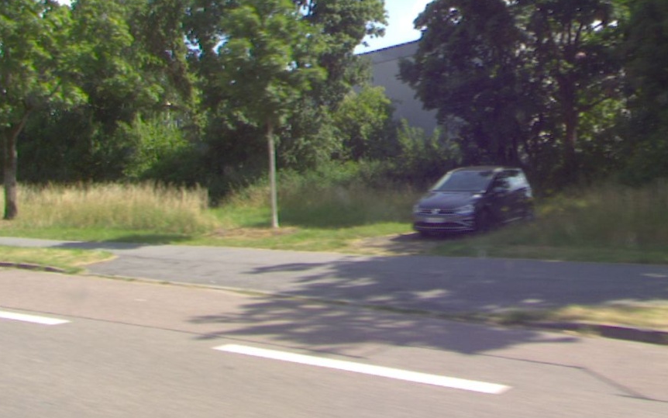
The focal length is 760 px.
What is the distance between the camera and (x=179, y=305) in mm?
10685

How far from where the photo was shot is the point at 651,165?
18.9 metres

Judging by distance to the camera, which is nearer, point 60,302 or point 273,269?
point 60,302

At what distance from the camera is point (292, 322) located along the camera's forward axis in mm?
9154

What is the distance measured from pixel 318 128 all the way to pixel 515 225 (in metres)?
21.7

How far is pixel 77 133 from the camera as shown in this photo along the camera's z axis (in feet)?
191

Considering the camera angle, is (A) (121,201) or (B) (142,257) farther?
(A) (121,201)

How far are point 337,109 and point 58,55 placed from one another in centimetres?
1524

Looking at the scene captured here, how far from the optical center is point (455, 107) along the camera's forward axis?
25046 mm

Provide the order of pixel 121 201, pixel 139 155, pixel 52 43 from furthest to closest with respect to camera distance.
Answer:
pixel 139 155, pixel 52 43, pixel 121 201

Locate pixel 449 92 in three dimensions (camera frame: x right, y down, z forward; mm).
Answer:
(3901, -3755, 25162)

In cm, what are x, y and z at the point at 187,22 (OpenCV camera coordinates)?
(-670, -839, 3690)

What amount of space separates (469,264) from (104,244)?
403 inches

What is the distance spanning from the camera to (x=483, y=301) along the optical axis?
9892 millimetres

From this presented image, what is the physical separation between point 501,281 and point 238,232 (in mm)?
10831

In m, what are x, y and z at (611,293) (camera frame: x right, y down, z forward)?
(3.60, 1.07, 9.50)

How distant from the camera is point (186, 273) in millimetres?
14310

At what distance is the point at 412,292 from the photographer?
10884mm

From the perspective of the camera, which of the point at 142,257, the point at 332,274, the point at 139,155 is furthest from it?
the point at 139,155

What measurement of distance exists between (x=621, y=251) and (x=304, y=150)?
2414cm

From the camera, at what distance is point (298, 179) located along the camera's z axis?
114ft

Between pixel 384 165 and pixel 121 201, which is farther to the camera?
pixel 384 165

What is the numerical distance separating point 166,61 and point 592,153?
27288mm
